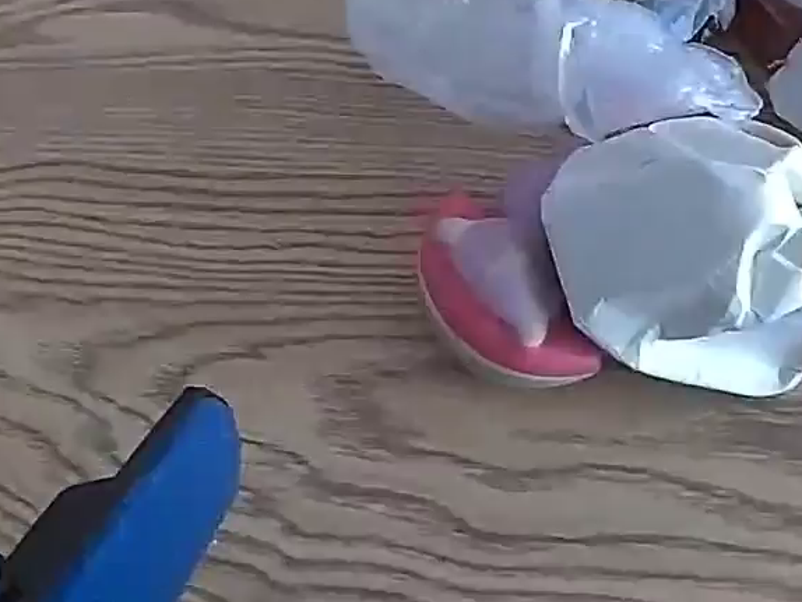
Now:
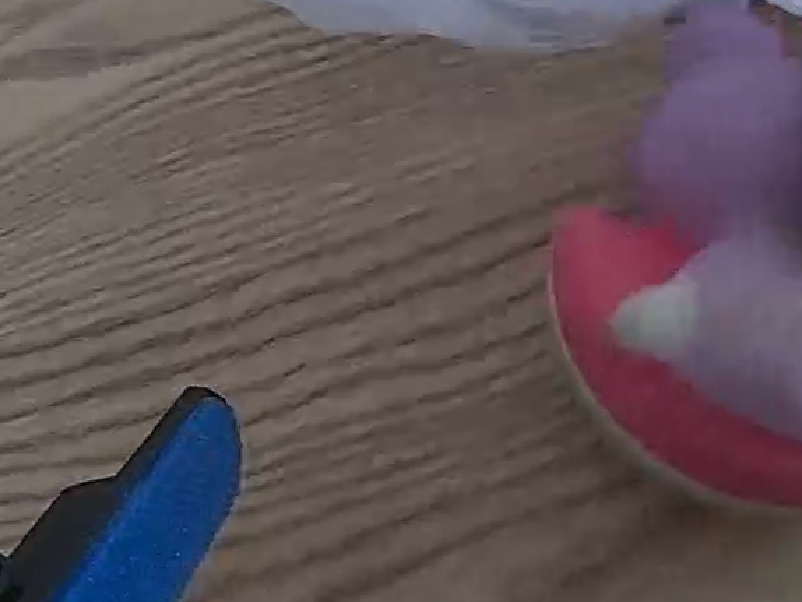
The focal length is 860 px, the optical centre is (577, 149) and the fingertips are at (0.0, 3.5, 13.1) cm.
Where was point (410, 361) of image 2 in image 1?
[351, 244]
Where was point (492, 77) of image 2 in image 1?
[457, 125]
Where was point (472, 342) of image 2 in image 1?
[390, 246]
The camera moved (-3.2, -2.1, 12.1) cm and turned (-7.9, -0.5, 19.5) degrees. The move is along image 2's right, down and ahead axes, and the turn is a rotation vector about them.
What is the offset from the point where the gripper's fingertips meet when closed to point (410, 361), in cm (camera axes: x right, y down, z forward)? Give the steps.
Same point in image 1: (351, 244)
Lens distortion: small
With the camera's turn undone = (351, 244) rotated by (7.9, 0.5, -19.5) degrees = (386, 195)
Disparity in y = 195 − 361 = -166 px
Pixels from centre = 195 − 149 = 46 px
Depth = (focal length × move down − pixels from centre × move ahead) / disparity = (860 × (-2.1) − 46 × 12.1) / (-166) = (-1806 − 556.6) / (-166) = -2362.6 / (-166) = 14.2 cm
Right of the camera ≈ -2.9 cm
Down from the camera ≈ 3.7 cm
Offset = (right, down, depth) − fingertips = (-2.9, 3.7, 14.2) − (0.0, 3.5, 13.1) = (-2.9, 0.2, 1.1) cm
Between the fingers? maybe
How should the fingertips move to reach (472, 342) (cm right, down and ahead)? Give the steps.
Same point in image 1: (390, 246)
Lens distortion: small
With the camera's turn undone = (390, 246) rotated by (7.9, 0.5, -19.5) degrees = (422, 184)
Disparity in y = 184 − 342 = -158 px
Pixels from centre = 184 − 149 = 35 px
Depth = (focal length × move down − pixels from centre × move ahead) / disparity = (860 × (-2.1) − 35 × 12.1) / (-158) = (-1806 − 423.5) / (-158) = -2229.5 / (-158) = 14.1 cm
Right of the camera ≈ -1.8 cm
Down from the camera ≈ 3.3 cm
Offset = (right, down, depth) − fingertips = (-1.8, 3.3, 14.1) − (0.0, 3.5, 13.1) = (-1.8, -0.2, 1.0) cm
Between the fingers? maybe
